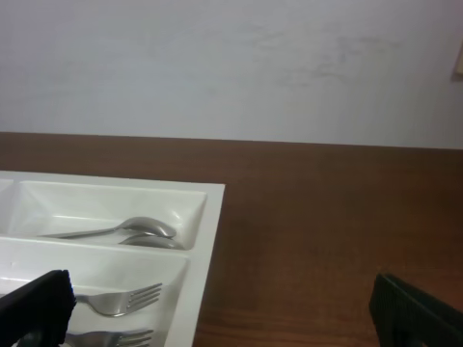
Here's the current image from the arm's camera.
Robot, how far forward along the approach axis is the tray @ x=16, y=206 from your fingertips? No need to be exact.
Close to 26 cm.

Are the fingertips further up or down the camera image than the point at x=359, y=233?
In the camera image, the fingertips appear further down.

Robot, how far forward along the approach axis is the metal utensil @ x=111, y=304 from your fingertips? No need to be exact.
Close to 14 cm.

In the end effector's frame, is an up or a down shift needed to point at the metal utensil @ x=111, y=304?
Shift down.

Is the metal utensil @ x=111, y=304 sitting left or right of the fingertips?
The answer is left.

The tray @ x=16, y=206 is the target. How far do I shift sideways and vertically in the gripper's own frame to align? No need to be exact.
Shift 25 cm left and 13 cm down.

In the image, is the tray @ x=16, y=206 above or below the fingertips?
In the image, the tray @ x=16, y=206 is above the fingertips.

